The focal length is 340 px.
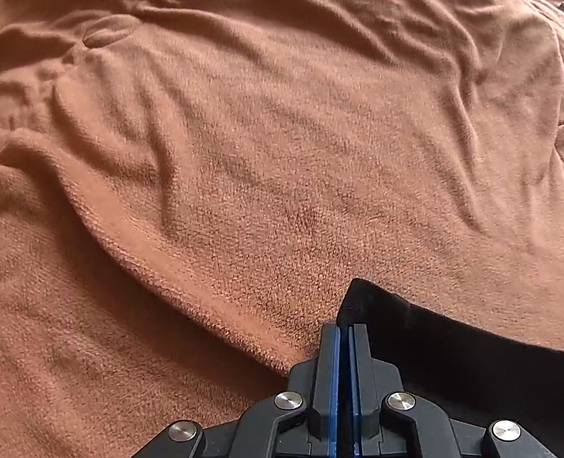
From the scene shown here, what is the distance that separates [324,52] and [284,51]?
1.08 inches

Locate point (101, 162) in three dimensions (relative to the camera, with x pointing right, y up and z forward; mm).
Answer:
(-94, 35, 157)

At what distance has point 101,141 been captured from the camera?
0.528ft

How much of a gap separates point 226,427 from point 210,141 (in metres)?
0.133

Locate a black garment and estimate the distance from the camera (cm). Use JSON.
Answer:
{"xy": [559, 408], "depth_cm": 10.0}

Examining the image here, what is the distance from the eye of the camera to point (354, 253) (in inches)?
5.62

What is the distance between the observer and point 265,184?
15.6cm

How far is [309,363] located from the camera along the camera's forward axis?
10.0cm

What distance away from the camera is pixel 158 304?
125mm

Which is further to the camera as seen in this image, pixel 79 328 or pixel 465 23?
pixel 465 23

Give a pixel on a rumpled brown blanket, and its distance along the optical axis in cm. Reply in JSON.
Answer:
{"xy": [283, 126], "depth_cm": 17.4}

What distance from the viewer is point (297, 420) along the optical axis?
0.073 m

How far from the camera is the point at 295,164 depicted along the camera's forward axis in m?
0.163

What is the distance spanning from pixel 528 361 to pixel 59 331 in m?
0.203

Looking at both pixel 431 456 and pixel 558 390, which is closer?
pixel 431 456

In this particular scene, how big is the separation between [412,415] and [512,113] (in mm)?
230

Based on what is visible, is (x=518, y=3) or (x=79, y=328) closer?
(x=79, y=328)

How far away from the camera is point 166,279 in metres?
0.122

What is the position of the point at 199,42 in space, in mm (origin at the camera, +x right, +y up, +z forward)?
(-62, 130, 209)
